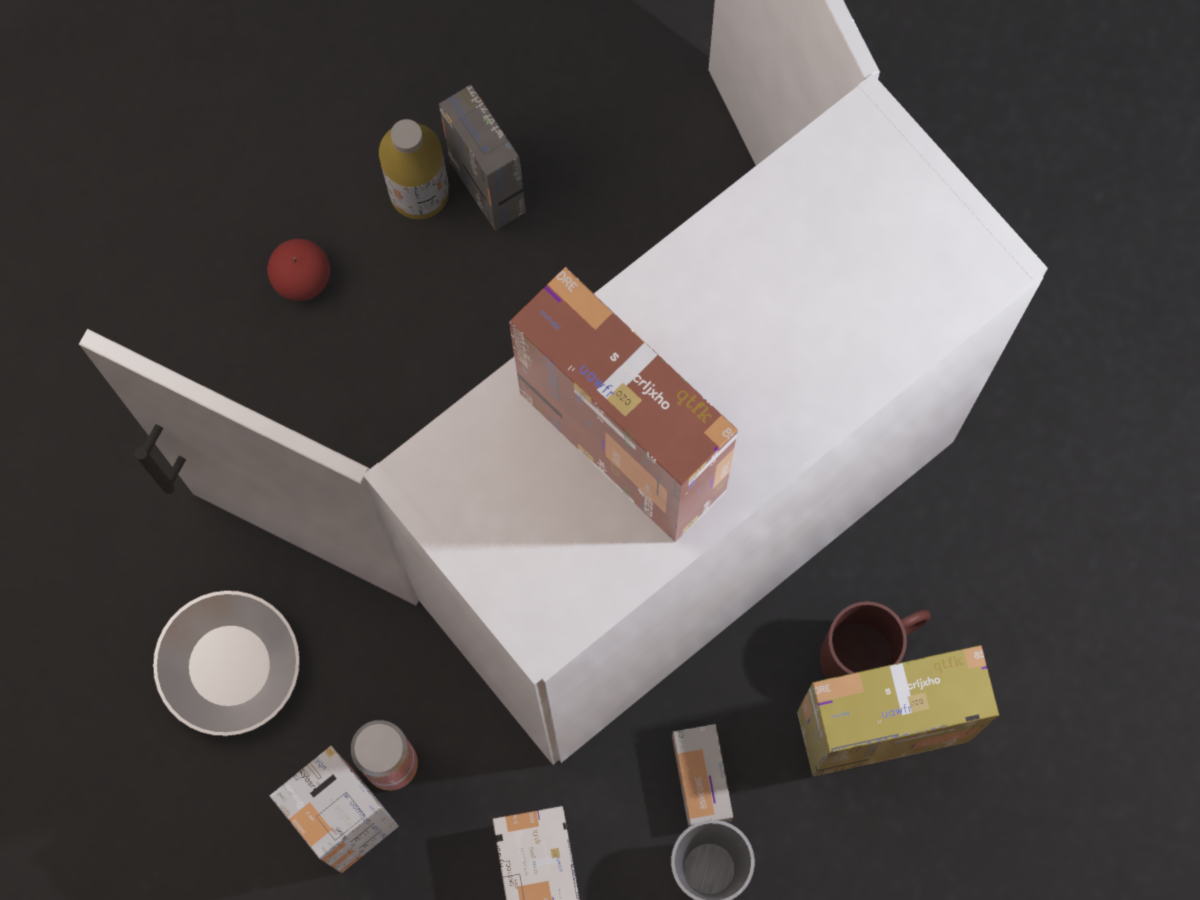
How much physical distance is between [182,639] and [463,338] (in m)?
0.42

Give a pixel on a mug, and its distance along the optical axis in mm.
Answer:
(866, 639), 2541 mm

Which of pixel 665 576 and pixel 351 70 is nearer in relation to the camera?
pixel 665 576

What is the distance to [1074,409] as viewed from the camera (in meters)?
2.60

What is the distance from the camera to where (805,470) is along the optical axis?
2006 mm

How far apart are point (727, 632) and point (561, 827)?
26.7 centimetres

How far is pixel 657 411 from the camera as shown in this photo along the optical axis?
1.80 metres

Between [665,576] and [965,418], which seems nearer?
[665,576]

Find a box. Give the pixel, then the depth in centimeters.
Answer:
(334, 810), 231.6 centimeters

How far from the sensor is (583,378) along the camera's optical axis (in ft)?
5.94

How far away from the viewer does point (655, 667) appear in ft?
7.89

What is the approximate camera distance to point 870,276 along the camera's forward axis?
2.04 metres

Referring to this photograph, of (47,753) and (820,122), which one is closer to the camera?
(820,122)

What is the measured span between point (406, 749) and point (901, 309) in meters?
0.68

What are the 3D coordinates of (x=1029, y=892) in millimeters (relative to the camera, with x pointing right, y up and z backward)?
(417, -430, -2487)

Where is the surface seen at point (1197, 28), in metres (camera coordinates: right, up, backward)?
(0.628, 0.443, -2.691)

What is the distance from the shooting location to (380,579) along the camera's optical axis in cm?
249.8

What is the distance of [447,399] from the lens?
260.4 centimetres

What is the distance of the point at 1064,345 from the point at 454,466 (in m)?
0.85
